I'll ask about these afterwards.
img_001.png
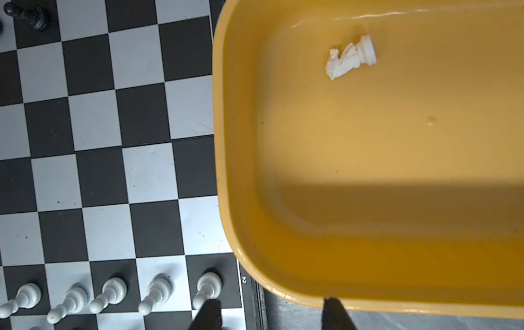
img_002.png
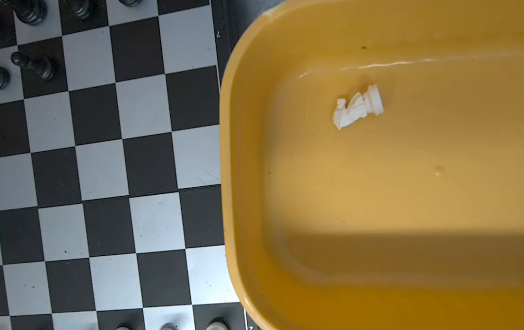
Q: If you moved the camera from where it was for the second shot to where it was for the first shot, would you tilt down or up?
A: down
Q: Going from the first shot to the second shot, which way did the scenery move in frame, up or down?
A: down
